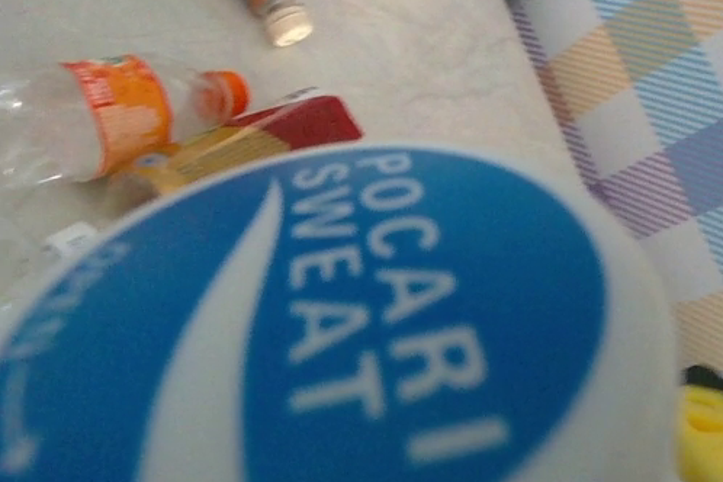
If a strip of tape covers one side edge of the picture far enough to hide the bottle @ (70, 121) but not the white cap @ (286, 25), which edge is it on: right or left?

left

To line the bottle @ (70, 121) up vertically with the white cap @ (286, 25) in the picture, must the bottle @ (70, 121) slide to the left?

no

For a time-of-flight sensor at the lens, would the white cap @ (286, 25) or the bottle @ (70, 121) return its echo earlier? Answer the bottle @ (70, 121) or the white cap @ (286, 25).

the bottle

